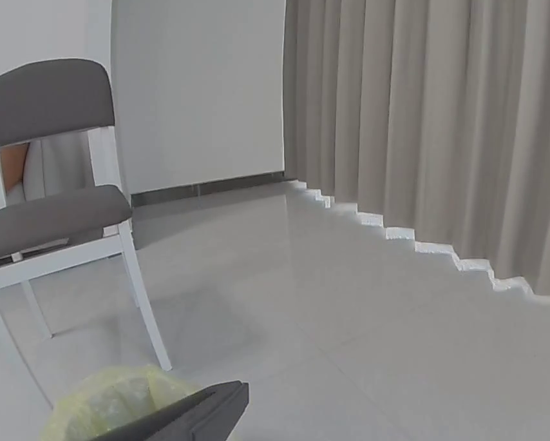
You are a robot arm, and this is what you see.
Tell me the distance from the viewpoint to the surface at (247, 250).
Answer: 1.46 meters
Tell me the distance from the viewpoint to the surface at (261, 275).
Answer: 1.26 meters
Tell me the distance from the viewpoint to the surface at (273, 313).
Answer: 1.03 meters
